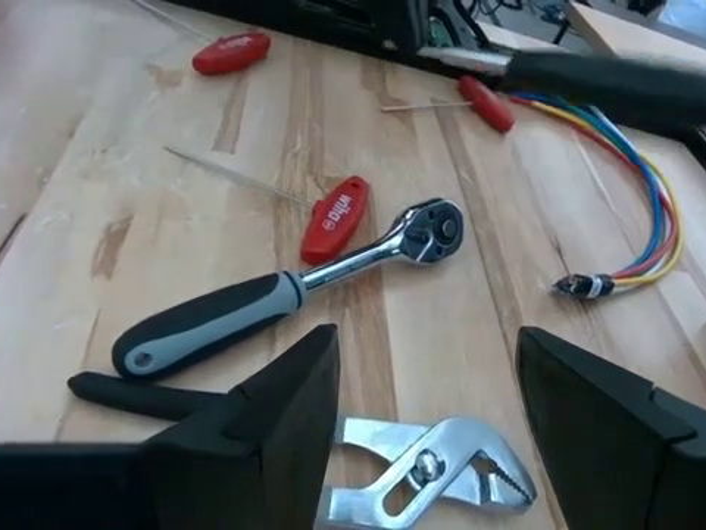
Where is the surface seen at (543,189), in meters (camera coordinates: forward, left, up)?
(0.379, -0.157, 0.062)

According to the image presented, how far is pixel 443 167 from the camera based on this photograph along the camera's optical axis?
1.182 feet

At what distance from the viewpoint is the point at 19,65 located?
30.5 cm

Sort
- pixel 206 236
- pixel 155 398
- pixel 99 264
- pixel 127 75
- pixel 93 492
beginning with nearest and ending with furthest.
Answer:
1. pixel 93 492
2. pixel 155 398
3. pixel 99 264
4. pixel 206 236
5. pixel 127 75

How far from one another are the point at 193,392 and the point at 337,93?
27.5 centimetres

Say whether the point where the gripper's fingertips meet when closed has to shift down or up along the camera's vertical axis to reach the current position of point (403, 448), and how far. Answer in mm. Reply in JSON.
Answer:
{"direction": "down", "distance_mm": 58}

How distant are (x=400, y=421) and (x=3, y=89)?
0.955 ft

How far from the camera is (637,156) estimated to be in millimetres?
449

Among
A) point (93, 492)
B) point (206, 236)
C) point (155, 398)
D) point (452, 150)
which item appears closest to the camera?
point (93, 492)

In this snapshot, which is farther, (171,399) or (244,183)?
(244,183)

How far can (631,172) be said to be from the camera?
0.44 meters

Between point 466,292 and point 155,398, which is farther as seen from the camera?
point 466,292

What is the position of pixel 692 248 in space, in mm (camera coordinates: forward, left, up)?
(387, -293, 15)

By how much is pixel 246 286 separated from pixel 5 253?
10.6 centimetres

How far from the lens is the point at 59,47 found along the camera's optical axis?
12.86 inches

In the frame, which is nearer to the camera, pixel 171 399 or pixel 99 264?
pixel 171 399

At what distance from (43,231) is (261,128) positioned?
14.9 centimetres

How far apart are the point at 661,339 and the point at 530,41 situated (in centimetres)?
45.2

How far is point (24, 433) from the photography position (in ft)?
0.58

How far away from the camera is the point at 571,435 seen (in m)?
0.08

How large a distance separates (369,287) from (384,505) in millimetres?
112

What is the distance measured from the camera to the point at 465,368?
24.4 cm

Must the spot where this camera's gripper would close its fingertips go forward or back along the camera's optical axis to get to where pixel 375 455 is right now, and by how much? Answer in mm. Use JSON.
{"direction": "forward", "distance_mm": 94}

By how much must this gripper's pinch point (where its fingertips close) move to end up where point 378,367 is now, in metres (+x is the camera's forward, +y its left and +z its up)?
(0.123, 0.006, -0.031)

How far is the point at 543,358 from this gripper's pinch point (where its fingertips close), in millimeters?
27

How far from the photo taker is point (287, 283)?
0.741 ft

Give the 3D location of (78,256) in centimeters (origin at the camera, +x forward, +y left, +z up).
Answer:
(22.8, 12.6, 0.4)
